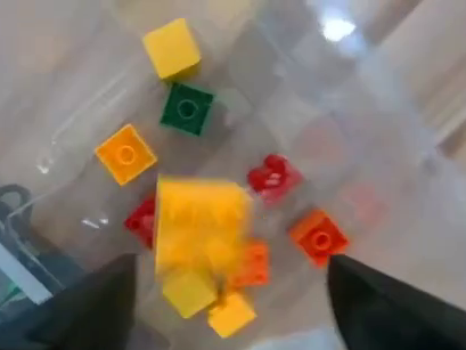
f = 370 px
Query: How big is the sideways gap from the hand to the small yellow block seen at <127, 157>, and which way?
Result: 6.4 cm left
Query: How far are the pincers' tips from the green block seen at <188, 106>?
Result: Roughly 17.8 cm
Query: Estimate how much forward motion is left before the fingertips draw even with the yellow cube seen at <170, 45>.
Result: Roughly 16.2 cm
Query: To aim at the yellow cube seen at <170, 45>, where should the TCP go, across and up or down?
Result: 3.1 cm left, 7.3 cm up
Query: Would moving the gripper 10 cm in its pointing direction leave it still before the small yellow block seen at <127, 157>?
Result: Yes
Query: distance from fingertips to the orange block seen at <317, 235>?
Result: Roughly 18.1 cm
